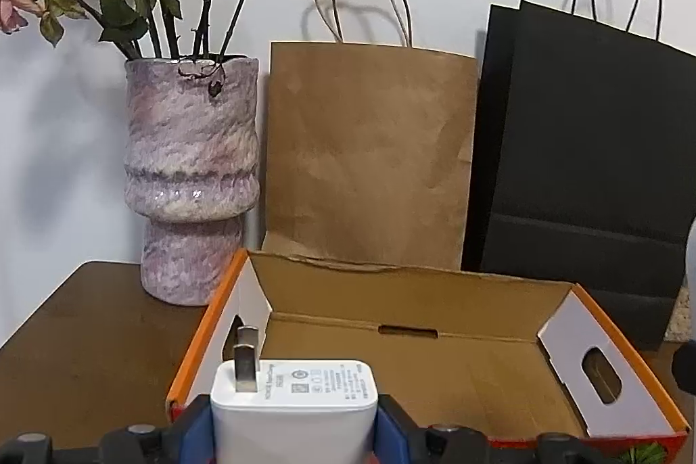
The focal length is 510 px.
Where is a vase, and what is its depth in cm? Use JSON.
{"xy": [191, 155], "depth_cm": 41.7}
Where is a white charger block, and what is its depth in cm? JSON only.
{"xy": [292, 442], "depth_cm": 13.6}
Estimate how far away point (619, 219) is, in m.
0.42
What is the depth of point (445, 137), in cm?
45.3
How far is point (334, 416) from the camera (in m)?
0.13
